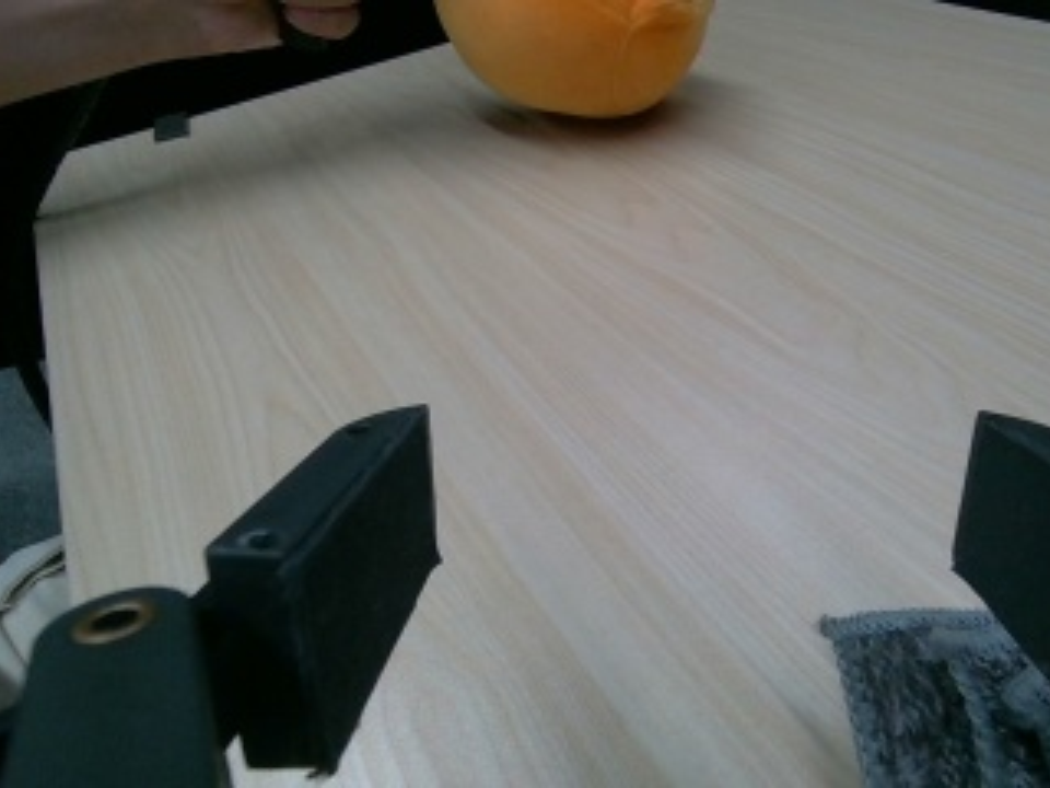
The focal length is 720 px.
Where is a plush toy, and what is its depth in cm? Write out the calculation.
Pixel: (579, 50)
Endpoints: (464, 59), (693, 59)
Apparent size = 693 − 464 = 229 px
Real size ≈ 12.7 cm
Distance = focal length × real size ÷ apparent size = 720 × 12.7 ÷ 229 = 39.9 cm
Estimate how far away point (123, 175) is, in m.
0.429
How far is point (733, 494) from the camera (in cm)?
20.5
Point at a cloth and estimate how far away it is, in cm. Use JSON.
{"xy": [930, 691], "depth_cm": 13.6}
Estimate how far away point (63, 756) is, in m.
0.045
